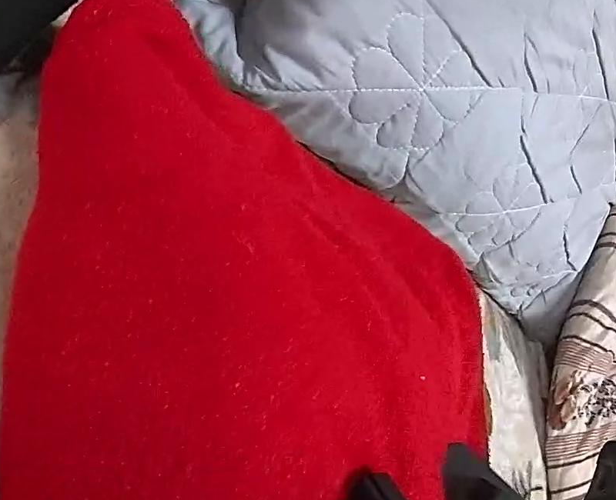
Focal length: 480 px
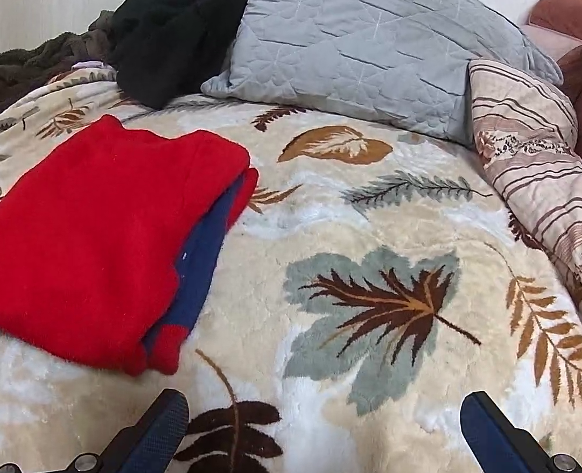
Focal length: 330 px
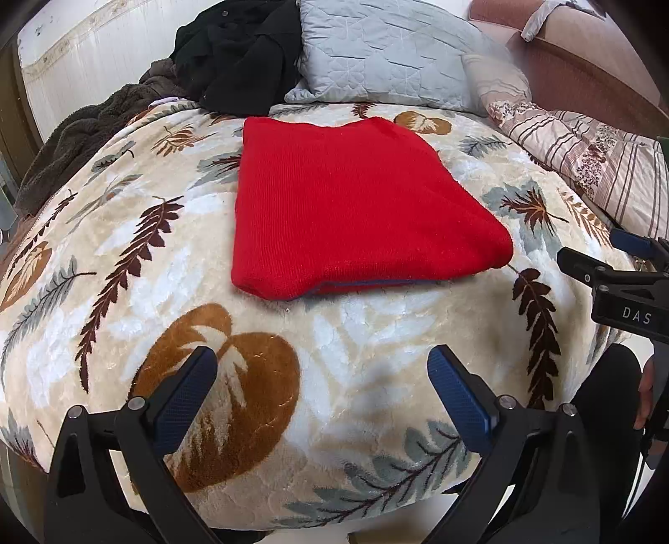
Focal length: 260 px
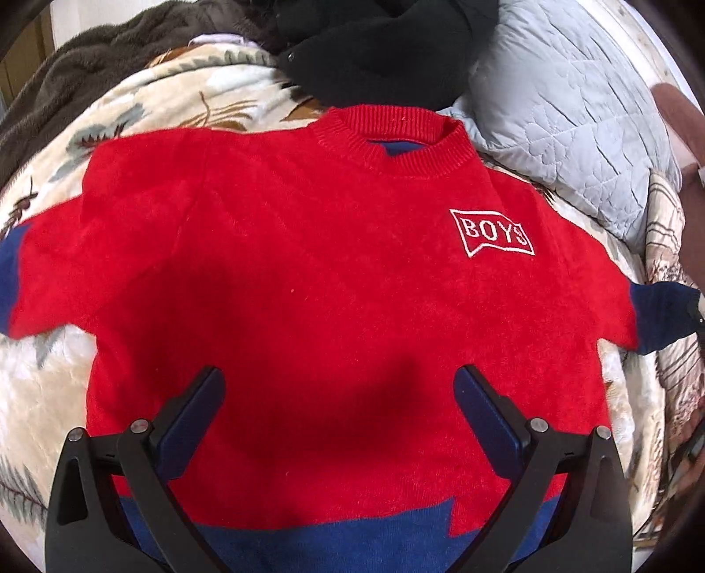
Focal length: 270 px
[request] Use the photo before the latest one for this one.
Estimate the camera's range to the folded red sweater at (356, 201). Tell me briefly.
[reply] Looks like 0.160 m.
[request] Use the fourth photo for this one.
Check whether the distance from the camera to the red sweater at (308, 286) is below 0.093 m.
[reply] no
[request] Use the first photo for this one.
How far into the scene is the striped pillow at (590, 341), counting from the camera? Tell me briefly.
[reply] 0.422 m, roughly.
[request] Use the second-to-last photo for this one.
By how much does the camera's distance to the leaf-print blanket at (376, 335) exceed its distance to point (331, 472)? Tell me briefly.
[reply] Looks like 0.045 m.
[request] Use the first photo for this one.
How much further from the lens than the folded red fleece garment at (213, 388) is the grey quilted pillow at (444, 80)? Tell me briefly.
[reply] Looks like 0.151 m.
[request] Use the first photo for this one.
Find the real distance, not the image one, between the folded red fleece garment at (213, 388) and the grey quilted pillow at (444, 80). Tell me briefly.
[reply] 0.215 m
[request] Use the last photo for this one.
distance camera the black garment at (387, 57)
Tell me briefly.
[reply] Roughly 0.187 m from the viewpoint.
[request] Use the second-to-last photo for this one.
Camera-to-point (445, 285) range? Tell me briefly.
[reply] It's roughly 0.178 m from the lens.
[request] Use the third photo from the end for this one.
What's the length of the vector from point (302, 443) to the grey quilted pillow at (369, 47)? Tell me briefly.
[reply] Approximately 0.555 m.
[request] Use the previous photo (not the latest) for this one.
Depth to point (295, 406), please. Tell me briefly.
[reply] 0.133 m, roughly.
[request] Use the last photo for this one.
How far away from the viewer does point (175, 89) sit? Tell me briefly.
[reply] Looks like 0.219 m.
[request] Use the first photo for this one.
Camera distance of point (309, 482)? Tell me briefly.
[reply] 0.093 m or so.
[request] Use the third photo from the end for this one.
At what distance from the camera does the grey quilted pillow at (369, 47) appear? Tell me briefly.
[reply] Estimated at 0.480 m.
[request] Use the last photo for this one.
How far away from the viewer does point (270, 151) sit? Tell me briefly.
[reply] Maybe 0.189 m.
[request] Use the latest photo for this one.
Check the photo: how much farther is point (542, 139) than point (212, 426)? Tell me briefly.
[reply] Roughly 0.109 m farther from the camera.
